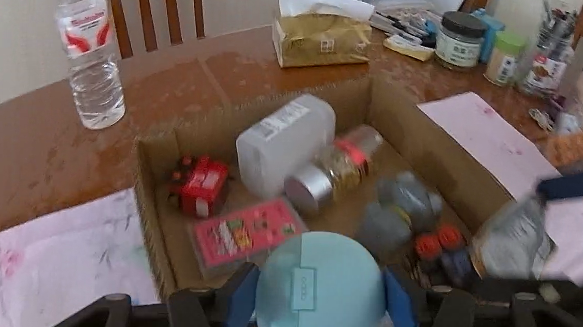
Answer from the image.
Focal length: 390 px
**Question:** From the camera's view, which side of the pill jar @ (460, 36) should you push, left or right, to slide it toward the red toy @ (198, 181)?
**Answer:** Right

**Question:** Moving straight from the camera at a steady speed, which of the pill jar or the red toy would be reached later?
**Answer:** The pill jar

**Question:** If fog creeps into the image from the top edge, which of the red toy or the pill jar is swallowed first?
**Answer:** The pill jar

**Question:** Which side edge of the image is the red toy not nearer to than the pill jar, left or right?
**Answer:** Right

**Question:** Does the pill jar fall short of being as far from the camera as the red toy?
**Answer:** No

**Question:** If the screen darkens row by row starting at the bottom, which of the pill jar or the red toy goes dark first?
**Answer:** The red toy

